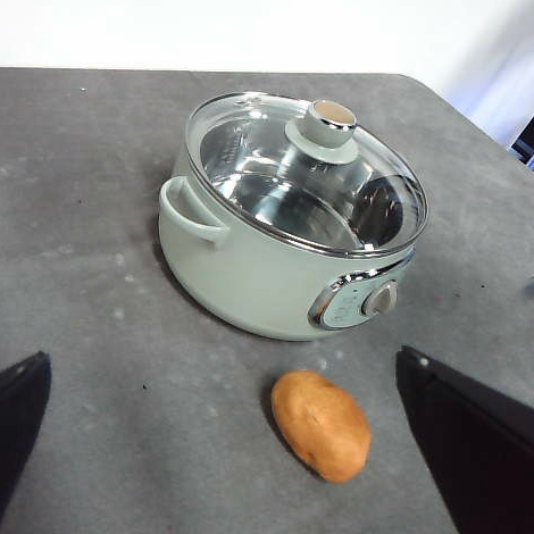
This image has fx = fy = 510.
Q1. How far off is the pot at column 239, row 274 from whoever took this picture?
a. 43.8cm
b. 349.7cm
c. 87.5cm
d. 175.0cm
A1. a

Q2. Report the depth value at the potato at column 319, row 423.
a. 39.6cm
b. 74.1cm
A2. a

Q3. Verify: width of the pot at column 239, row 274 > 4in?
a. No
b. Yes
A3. b

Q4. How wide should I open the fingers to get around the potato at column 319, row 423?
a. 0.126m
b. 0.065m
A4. b

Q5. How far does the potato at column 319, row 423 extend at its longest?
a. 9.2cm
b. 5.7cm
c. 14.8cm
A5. a

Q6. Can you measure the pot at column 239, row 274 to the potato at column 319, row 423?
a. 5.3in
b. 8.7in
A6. a

